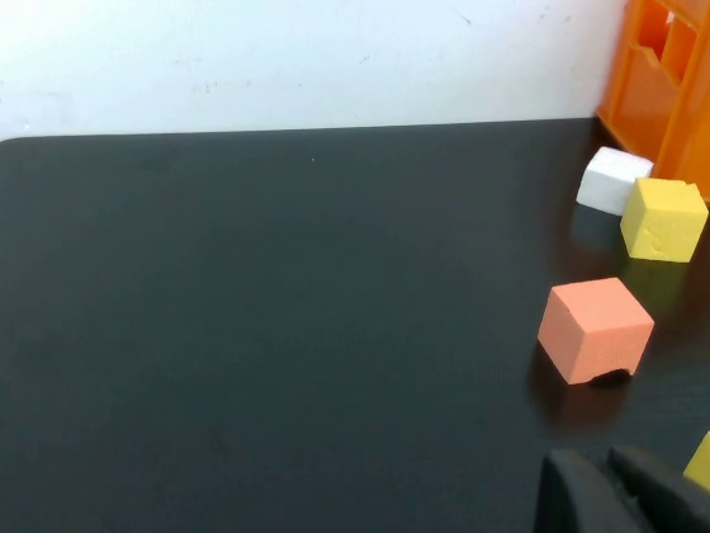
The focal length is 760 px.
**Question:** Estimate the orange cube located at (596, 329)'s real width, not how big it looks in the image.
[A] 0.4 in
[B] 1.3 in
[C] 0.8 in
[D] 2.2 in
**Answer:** D

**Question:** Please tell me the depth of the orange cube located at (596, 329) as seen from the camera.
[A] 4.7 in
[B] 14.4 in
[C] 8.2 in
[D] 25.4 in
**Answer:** B

